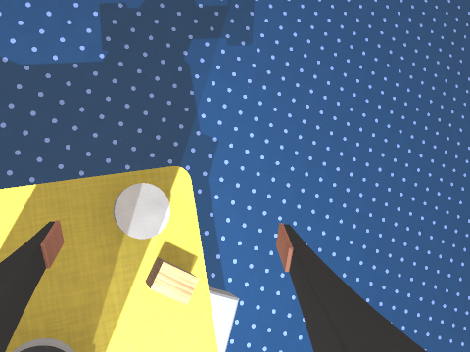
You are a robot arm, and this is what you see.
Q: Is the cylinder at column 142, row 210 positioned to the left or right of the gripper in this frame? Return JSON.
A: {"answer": "left"}
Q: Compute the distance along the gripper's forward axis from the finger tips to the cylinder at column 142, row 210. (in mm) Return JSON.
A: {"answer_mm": 103}
